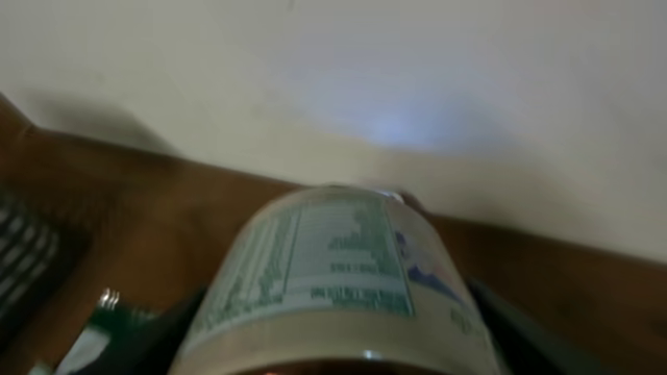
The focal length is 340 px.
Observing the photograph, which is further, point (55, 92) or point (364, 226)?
point (55, 92)

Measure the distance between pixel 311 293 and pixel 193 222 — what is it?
0.524m

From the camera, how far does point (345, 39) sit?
0.351 m

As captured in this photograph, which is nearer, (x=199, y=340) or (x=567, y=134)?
(x=199, y=340)

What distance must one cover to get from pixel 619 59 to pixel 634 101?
0.164 feet

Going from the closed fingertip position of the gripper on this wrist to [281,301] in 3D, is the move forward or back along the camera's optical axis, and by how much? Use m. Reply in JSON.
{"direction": "back", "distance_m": 0.034}

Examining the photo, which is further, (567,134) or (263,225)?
(567,134)

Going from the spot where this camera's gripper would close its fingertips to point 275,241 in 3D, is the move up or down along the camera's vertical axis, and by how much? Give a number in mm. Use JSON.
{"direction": "up", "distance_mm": 22}

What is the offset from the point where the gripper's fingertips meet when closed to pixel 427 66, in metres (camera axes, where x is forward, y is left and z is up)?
(0.250, -0.100, 0.158)

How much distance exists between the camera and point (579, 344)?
376 millimetres

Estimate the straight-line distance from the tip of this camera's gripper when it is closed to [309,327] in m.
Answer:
0.041

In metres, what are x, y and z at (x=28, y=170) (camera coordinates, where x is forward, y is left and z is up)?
(0.655, 0.590, 0.031)

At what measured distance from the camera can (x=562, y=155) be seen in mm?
378

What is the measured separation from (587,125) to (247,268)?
1.286ft

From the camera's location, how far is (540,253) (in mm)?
444

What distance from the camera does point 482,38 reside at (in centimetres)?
30.6

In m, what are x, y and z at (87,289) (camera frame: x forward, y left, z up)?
(0.489, 0.356, -0.151)

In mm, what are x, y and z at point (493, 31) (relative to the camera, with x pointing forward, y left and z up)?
(299, -145, 137)

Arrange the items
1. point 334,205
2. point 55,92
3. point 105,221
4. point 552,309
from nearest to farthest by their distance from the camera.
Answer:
point 334,205, point 552,309, point 105,221, point 55,92

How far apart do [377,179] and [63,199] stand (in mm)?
557

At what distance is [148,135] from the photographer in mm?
636

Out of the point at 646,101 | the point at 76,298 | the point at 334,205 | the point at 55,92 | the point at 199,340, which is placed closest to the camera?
the point at 199,340

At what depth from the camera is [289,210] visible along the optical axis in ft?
0.284

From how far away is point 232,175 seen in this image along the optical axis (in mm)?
584

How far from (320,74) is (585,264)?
0.410m

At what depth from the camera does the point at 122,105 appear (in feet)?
1.908

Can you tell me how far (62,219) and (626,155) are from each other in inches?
31.75
